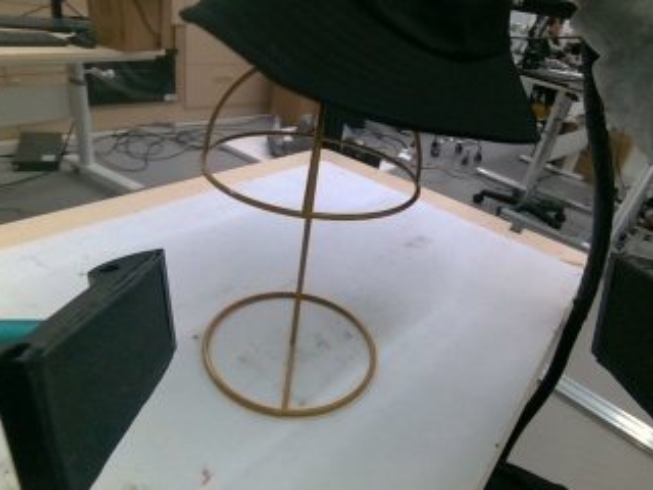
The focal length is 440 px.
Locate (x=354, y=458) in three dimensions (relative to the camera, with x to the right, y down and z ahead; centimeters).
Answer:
(2.1, 15.8, 32.7)

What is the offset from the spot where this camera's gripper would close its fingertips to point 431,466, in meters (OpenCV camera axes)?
(0.066, 0.159, 0.216)

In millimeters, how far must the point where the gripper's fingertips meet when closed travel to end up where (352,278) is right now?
425

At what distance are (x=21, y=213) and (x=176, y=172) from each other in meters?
0.762

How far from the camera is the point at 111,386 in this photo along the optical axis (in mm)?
69

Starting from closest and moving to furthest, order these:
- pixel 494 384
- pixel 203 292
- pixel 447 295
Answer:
pixel 494 384
pixel 203 292
pixel 447 295

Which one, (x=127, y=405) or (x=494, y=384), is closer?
(x=127, y=405)

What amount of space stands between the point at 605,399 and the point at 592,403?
6.6 centimetres

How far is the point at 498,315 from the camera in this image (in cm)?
51.4

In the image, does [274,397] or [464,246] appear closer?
[274,397]

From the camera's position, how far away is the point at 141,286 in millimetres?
78

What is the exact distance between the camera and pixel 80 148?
80.18 inches

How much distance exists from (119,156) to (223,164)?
0.550 m

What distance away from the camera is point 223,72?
3095 millimetres

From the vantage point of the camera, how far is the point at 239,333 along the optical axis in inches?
16.72

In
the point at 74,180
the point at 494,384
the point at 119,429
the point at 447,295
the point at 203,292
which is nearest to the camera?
the point at 119,429

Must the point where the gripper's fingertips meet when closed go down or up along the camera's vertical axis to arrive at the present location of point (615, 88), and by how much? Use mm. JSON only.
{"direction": "up", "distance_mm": 141}

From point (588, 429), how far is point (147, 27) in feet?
6.588

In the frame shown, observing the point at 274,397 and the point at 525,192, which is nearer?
the point at 274,397

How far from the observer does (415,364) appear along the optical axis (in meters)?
0.423

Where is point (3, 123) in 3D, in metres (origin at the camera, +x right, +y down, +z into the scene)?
(-1.306, -0.491, 1.813)

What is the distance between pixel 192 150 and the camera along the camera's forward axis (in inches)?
105.70

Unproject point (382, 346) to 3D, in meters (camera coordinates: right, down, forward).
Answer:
(0.056, 0.100, 0.439)

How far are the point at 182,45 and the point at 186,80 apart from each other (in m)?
0.215

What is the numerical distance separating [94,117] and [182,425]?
2.813m

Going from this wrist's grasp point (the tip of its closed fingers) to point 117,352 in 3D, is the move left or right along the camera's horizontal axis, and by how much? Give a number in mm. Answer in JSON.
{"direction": "left", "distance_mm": 46}

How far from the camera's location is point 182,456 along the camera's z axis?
31.1 centimetres
